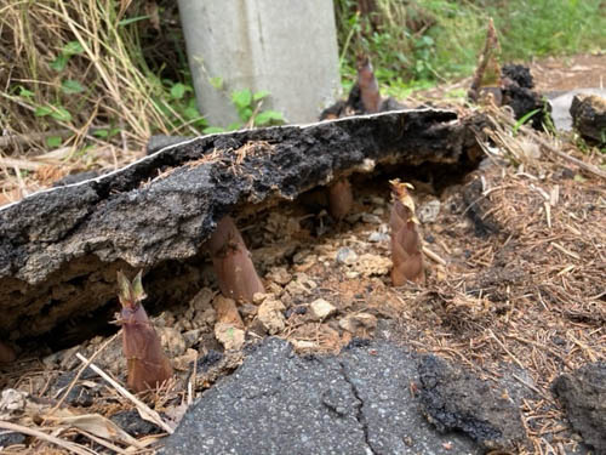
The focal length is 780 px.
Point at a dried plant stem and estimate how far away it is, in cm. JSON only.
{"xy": [130, 397], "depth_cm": 90.9}
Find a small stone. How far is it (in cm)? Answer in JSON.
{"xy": [373, 265], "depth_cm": 112.3}
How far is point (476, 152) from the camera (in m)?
1.35
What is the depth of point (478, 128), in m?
1.32
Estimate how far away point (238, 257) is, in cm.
105.7
